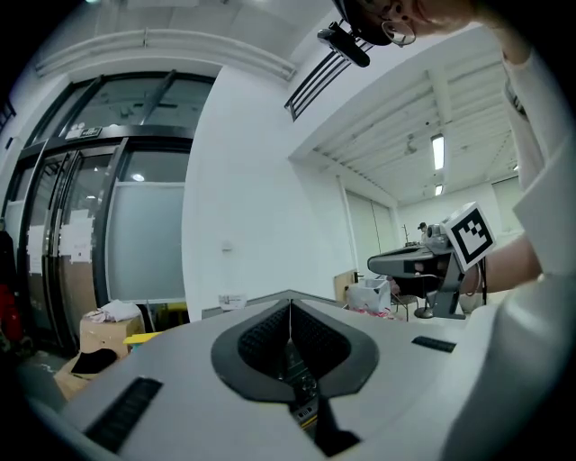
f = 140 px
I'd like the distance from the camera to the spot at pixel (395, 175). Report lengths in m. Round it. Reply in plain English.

Estimated at 2.7 m.

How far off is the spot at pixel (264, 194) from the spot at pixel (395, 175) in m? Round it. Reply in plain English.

About 3.4 m apart.

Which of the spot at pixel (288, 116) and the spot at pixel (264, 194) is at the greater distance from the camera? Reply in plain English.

That would be the spot at pixel (288, 116).

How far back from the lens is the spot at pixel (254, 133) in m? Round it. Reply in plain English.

Estimated at 1.5 m.

